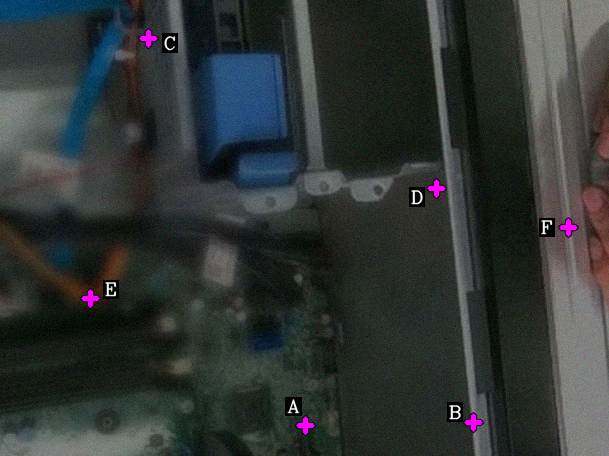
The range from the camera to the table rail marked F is 44.9 centimetres.
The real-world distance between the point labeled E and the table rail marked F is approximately 30.6 centimetres.
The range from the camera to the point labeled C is 24.2 centimetres.
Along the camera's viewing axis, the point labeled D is 22.6 centimetres out.
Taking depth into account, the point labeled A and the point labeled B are 15.4 centimetres apart.
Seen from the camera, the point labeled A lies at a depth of 35.7 centimetres.
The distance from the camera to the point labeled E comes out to 28.7 centimetres.
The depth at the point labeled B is 21.8 centimetres.
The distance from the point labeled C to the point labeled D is 11.4 centimetres.
